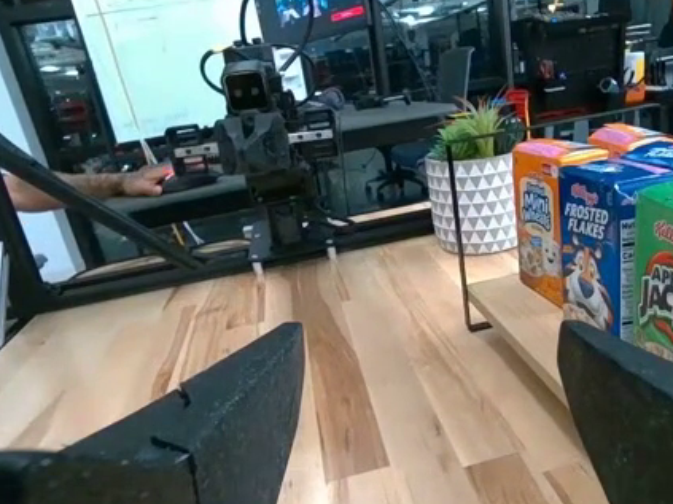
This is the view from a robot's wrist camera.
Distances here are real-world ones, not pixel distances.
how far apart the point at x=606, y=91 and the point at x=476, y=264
approx 187 centimeters
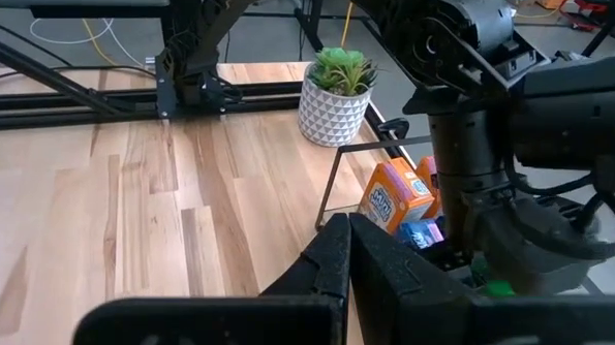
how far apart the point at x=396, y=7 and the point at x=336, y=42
approx 278 centimeters
